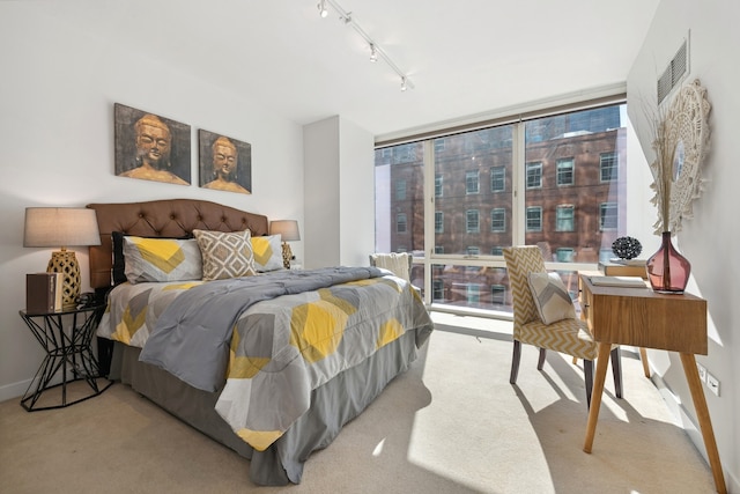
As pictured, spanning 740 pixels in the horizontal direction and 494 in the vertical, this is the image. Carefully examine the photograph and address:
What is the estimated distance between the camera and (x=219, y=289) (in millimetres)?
1677

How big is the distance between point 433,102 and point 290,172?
1863mm

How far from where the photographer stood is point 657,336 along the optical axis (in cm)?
135

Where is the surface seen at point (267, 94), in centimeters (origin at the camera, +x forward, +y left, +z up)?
(338, 106, 158)

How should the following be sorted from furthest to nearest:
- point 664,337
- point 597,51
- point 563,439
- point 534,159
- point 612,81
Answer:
point 534,159
point 612,81
point 597,51
point 563,439
point 664,337

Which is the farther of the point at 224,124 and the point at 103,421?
the point at 224,124

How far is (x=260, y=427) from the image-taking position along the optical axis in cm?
123

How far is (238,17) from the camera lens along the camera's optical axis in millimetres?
2201

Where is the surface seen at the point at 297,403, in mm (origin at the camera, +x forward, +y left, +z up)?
(1256, 278, -601)

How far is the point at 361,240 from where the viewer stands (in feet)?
14.1

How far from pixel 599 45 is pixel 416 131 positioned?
7.03 ft

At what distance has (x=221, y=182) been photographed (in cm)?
326

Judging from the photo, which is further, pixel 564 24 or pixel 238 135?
pixel 238 135

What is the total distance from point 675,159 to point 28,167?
3891mm

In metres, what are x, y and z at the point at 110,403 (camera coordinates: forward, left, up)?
(1.98, 1.58, -0.95)

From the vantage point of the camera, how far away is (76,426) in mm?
1743

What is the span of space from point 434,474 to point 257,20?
2843mm

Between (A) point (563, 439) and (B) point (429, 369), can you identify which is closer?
(A) point (563, 439)

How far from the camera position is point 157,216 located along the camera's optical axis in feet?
8.87

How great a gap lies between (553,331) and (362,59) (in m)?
2.50

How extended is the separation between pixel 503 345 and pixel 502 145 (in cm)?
231

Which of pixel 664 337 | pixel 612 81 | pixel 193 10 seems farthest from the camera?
pixel 612 81

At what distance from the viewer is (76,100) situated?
2318 millimetres
